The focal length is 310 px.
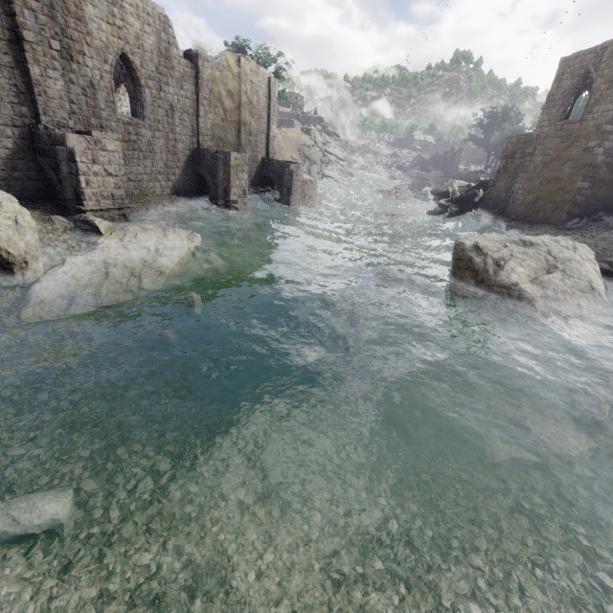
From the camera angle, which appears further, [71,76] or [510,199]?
[510,199]

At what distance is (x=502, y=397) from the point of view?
8.11 meters

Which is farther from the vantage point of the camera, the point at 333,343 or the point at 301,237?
the point at 301,237

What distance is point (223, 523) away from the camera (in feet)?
16.6

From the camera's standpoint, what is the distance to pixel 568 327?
450 inches

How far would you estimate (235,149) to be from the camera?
25.5 metres

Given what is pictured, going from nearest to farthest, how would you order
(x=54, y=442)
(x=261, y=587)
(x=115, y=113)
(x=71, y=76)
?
(x=261, y=587) → (x=54, y=442) → (x=71, y=76) → (x=115, y=113)

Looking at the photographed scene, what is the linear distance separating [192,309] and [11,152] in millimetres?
11058

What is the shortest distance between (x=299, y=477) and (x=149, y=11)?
23.3 meters

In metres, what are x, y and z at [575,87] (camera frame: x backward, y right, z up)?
(-21.66, 18.98, 15.46)

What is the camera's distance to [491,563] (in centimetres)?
494

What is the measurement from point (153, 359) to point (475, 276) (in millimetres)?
11292

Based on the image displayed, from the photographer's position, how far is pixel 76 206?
42.9ft

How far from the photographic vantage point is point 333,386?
8.49m

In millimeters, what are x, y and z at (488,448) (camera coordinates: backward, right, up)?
(-6879, 4095, -3192)

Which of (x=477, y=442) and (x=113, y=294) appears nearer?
(x=477, y=442)

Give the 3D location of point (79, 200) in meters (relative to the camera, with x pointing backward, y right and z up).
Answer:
(-13.14, -9.71, 4.54)

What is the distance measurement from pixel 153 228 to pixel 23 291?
5.73m

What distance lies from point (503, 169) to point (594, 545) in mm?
33004

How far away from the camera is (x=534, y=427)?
720cm

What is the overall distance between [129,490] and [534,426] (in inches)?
340

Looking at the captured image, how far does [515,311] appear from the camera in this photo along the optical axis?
11070 millimetres

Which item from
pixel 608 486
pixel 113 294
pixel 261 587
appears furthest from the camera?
pixel 113 294
